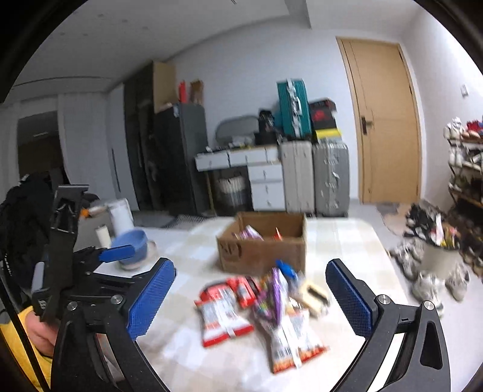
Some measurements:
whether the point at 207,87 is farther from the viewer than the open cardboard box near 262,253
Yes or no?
Yes
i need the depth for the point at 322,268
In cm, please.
Around 45.7cm.
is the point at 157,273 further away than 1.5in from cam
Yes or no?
Yes
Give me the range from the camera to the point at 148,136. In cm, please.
Around 240.4cm.
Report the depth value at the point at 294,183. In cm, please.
I'd estimate 193.4cm.
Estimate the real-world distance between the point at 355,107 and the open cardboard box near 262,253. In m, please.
Approximately 2.385m.
